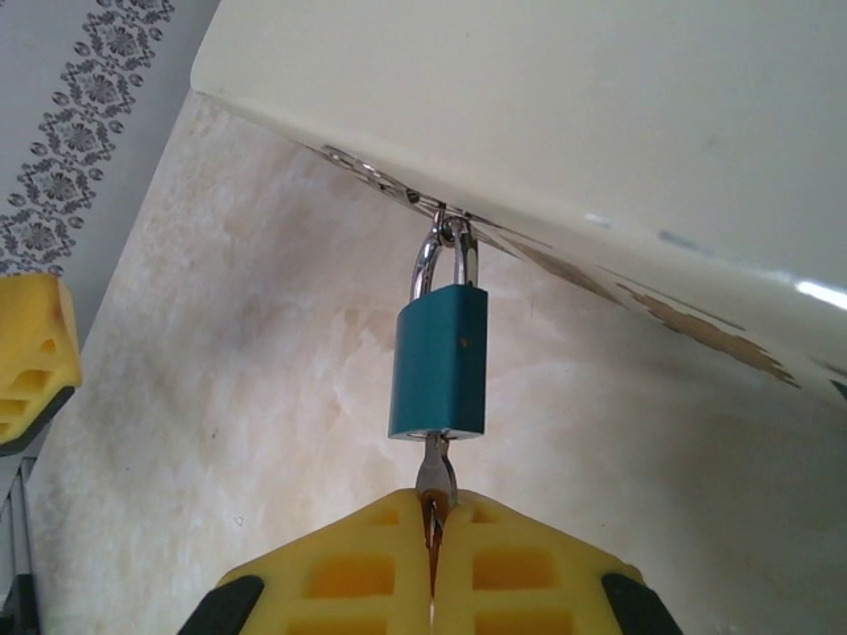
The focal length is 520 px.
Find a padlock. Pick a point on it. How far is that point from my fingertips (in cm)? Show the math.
Where the fingertips would meet: at (427, 519), depth ≈ 9.3 cm
Padlock: at (442, 327), depth ≈ 8.6 cm
Forward = object depth − fingertip depth = 8.6 − 9.3 = -0.7 cm
Right of the fingertips ≈ 0.2 cm
Down from the fingertips ≈ -3.5 cm
Total distance = √(forward² + right² + down²) = √((-0.7)² + 0.2² + (-3.5)²) = 3.6 cm
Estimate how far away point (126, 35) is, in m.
0.587
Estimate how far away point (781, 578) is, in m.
0.090
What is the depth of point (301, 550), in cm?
7.0
